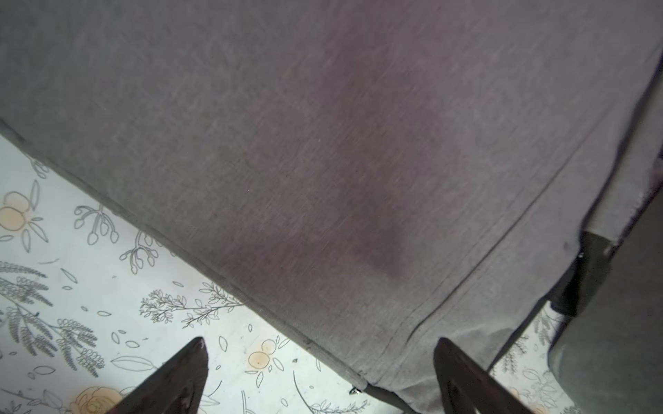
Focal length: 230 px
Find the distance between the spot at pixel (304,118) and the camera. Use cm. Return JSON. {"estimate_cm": 9.4}
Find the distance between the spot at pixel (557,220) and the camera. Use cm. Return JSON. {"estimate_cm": 12.7}
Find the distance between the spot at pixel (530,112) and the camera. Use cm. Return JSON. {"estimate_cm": 10.7}
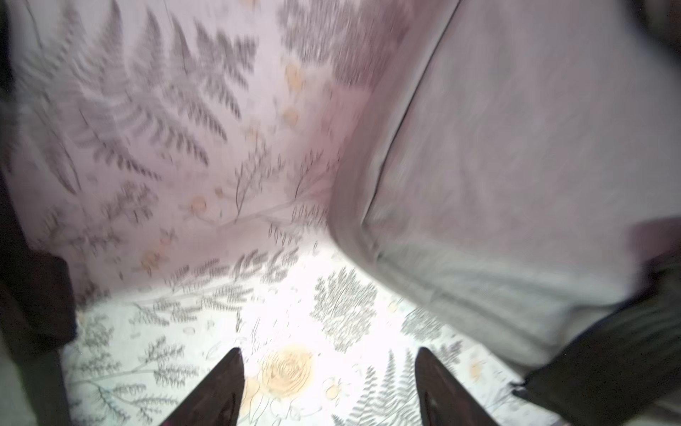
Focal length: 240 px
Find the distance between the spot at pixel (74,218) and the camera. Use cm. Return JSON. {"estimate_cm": 13.8}
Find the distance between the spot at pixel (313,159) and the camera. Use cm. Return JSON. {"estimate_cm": 18.2}
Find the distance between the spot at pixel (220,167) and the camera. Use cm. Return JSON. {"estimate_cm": 16.0}
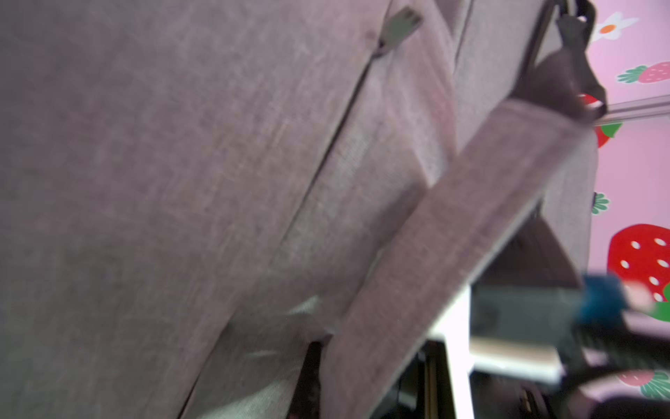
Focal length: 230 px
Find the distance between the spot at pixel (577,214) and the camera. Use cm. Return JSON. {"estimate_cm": 42.5}
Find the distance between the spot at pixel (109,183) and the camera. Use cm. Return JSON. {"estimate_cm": 5.8}
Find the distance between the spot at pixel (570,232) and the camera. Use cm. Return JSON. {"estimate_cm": 40.5}
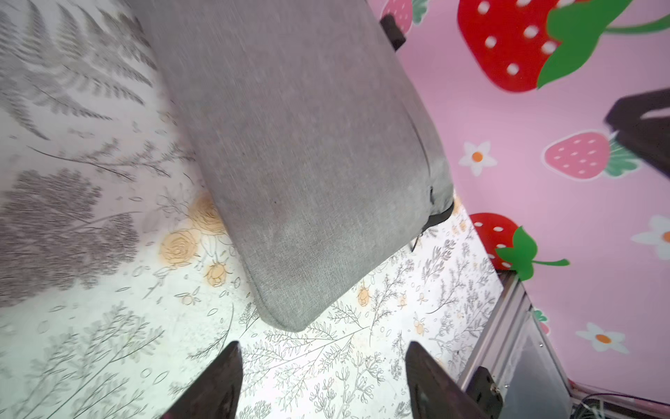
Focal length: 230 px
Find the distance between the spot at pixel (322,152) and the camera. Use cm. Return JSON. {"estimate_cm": 20.9}
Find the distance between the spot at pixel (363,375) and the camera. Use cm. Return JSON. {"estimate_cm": 27.0}
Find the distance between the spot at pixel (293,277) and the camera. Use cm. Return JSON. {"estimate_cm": 19.3}
